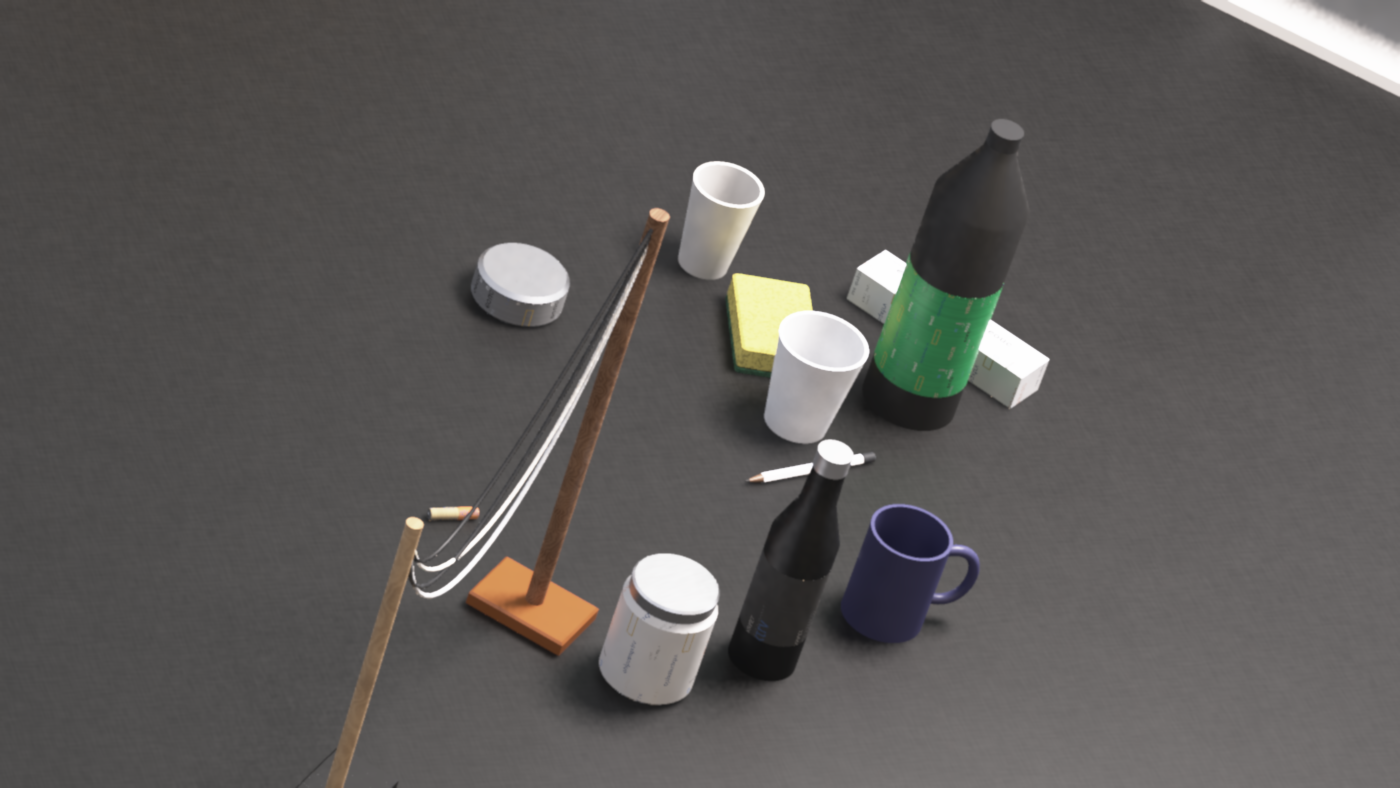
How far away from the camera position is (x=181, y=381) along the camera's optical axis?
5.030 meters

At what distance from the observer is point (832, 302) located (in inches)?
211.47

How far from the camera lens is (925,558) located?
502.4cm

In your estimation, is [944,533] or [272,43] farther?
[272,43]

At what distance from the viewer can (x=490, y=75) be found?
551.0 centimetres

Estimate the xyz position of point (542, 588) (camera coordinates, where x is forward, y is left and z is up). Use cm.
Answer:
(488.5, 13.2, -16.3)

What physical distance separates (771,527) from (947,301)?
0.393 meters

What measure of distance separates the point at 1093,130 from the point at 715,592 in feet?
3.435

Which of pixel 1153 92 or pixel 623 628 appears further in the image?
pixel 1153 92

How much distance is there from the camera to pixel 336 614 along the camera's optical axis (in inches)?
190.70

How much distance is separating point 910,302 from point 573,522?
390mm

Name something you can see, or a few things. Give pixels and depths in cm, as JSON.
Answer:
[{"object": "jar", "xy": [660, 629], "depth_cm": 480.2}, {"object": "mug", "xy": [902, 573], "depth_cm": 495.8}]

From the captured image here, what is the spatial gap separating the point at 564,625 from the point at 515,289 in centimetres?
42.8

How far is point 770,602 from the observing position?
4.875 m

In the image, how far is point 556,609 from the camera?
4.900 metres

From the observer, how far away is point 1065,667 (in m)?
5.044

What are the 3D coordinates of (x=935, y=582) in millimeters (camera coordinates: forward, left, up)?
(4983, -202, -161)
